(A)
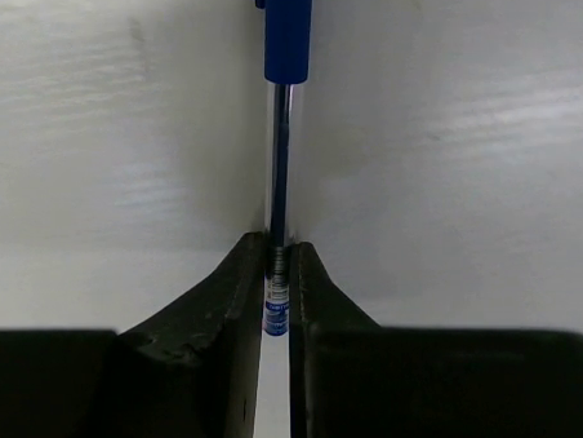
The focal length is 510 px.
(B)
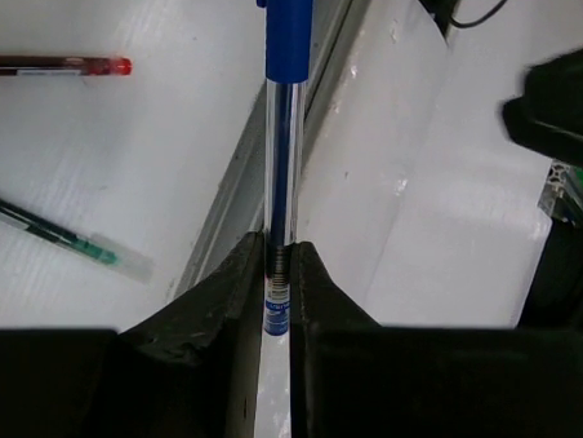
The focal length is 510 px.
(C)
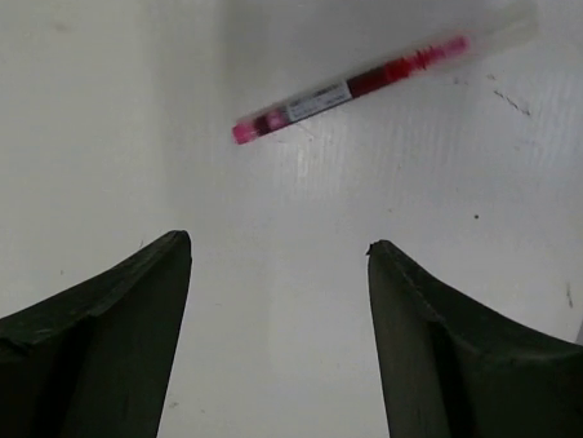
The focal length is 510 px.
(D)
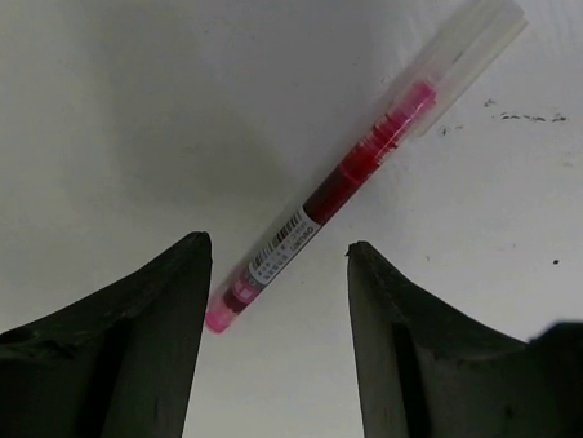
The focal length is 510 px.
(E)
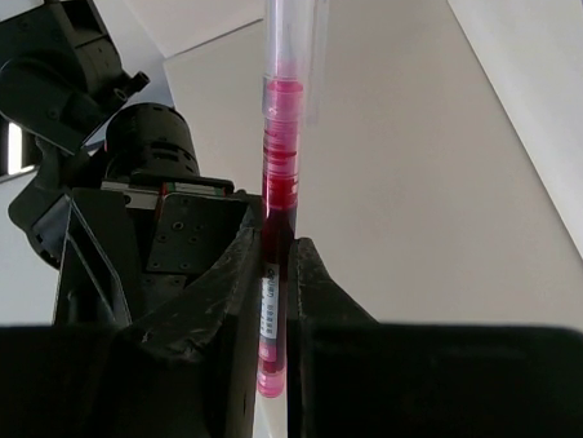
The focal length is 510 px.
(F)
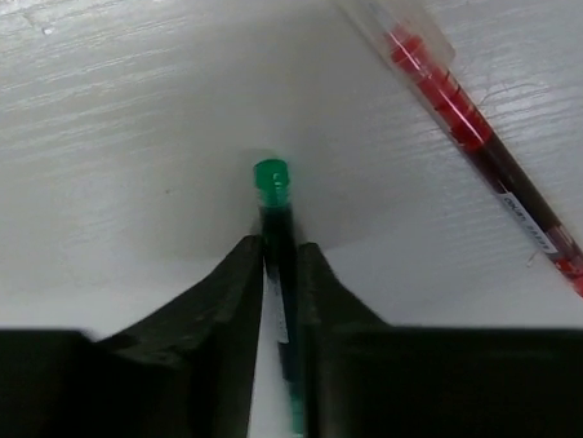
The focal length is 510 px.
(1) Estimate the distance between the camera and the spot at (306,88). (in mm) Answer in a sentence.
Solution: It's roughly 127mm from the lens.
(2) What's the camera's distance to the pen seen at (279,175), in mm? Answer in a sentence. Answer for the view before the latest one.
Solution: Its depth is about 127mm.
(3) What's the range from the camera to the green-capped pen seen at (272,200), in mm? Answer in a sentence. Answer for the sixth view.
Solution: The camera is 139mm from the green-capped pen seen at (272,200).
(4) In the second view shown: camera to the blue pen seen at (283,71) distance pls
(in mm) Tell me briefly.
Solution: 114mm, roughly.
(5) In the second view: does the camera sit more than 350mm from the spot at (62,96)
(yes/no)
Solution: No.
